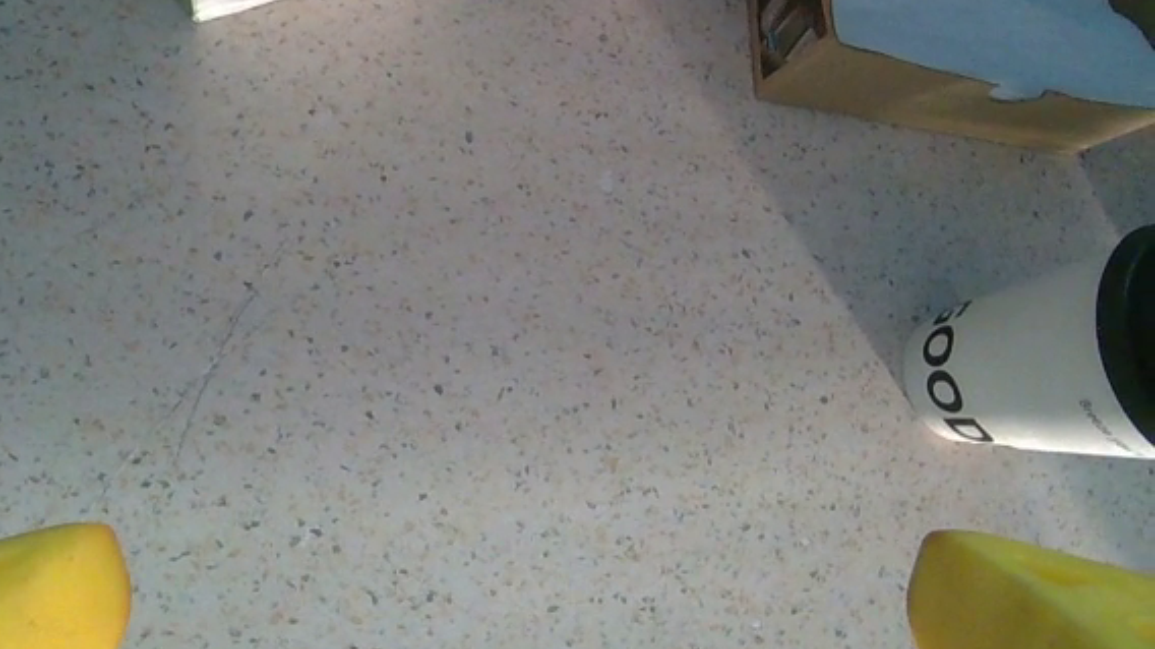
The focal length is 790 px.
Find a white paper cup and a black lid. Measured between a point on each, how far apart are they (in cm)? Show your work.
White paper cup: at (1044, 363), depth ≈ 29.6 cm
Black lid: at (1125, 300), depth ≈ 26.8 cm
Offset across the image ≈ 2.6 cm
Depth offset = 29.6 − 26.8 = 2.8 cm
Total distance = √(offset across the image² + depth offset²) = √(2.6² + 2.8²) = 3.8 cm
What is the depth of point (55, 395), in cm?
26.3
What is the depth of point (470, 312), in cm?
31.4
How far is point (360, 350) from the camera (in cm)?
29.7
